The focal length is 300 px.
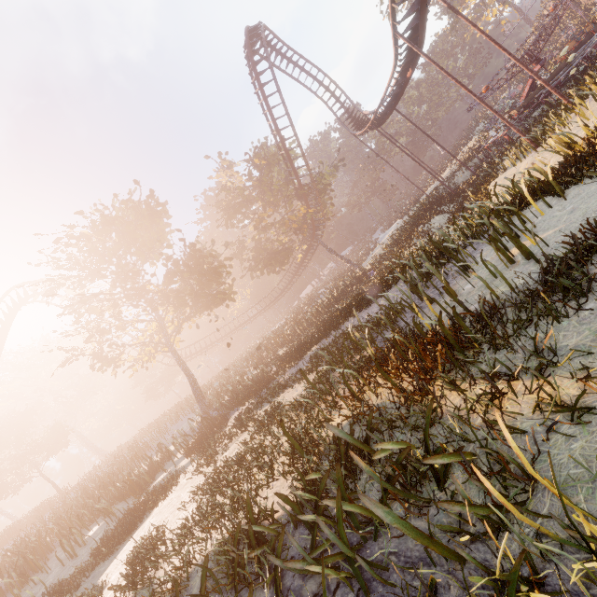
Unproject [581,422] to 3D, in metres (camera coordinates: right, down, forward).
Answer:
(2.19, 0.95, 2.30)

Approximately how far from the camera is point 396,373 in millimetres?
5785

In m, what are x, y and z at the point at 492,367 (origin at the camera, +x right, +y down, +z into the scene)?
(2.53, 0.89, 3.88)

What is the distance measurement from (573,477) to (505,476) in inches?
17.0

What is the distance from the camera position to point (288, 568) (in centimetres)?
303

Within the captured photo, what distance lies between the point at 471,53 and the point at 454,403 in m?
91.0

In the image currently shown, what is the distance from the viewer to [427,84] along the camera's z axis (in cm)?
7000

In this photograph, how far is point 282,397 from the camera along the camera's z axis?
1133 centimetres

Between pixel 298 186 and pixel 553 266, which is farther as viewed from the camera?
pixel 298 186

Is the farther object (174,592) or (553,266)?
(174,592)

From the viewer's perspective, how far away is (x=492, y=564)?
2.11 m

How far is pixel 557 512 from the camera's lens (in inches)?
82.5

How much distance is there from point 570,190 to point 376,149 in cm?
7804

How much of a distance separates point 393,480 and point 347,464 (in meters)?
1.24

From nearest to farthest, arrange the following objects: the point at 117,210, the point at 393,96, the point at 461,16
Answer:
the point at 461,16, the point at 117,210, the point at 393,96

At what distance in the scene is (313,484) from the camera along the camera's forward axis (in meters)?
4.55

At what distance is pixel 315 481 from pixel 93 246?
1934 centimetres

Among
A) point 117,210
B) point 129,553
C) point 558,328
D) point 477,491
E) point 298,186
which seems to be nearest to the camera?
point 477,491

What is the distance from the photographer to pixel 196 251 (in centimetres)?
1730

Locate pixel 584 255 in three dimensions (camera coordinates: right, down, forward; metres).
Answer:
(4.25, -0.65, 4.44)

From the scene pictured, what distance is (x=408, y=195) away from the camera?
68188 mm

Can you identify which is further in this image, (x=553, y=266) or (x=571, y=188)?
(x=571, y=188)

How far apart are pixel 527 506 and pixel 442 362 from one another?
2.49 m
